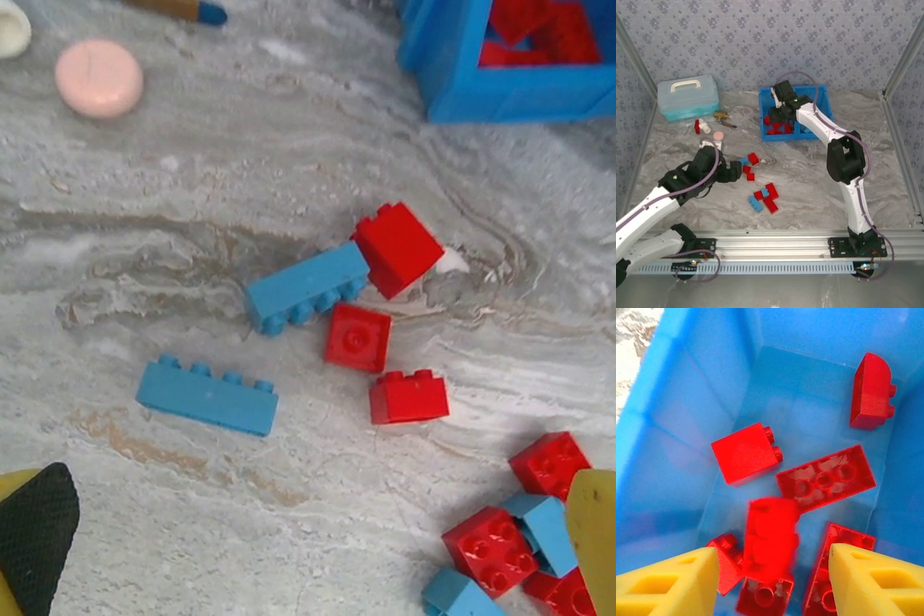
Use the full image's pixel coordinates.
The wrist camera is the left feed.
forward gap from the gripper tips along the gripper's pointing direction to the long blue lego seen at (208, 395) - 125 mm.
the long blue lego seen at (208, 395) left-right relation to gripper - Left.
